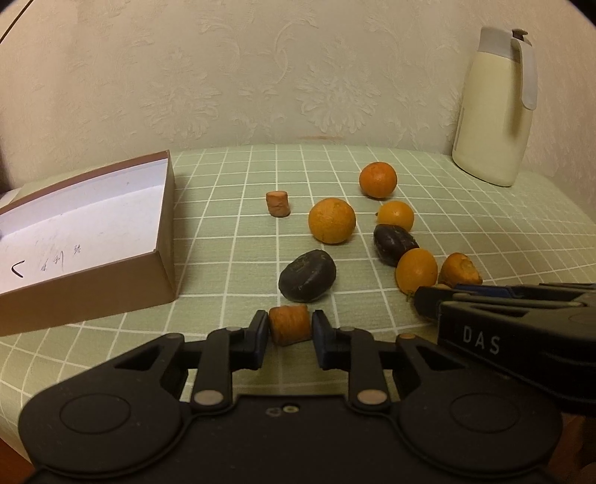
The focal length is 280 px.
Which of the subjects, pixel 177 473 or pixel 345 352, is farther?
pixel 345 352

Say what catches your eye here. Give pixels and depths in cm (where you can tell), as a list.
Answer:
- cream thermos jug (493, 108): 29.5 cm
- open brown box (163, 238)

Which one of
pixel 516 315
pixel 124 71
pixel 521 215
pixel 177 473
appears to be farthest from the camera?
pixel 124 71

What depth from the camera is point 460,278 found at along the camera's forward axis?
17.5cm

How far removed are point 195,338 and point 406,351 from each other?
12.7 centimetres

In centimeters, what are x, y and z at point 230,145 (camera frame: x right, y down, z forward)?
(-11.0, -18.6, 45.1)

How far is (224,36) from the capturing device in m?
0.327

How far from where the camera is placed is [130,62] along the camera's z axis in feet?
1.068

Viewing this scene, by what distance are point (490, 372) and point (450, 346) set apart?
0.111 feet

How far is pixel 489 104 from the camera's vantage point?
0.297 metres

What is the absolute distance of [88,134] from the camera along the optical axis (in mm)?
390

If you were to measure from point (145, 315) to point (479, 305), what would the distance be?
0.195 m

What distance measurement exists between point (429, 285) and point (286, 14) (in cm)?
42.5

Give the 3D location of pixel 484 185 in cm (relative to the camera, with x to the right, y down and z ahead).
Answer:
(30.2, -10.5, 35.3)

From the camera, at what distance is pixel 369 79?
1.264 feet

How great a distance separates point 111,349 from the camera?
0.481ft

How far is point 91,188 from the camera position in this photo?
11.16 inches

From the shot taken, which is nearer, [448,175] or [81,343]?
[81,343]
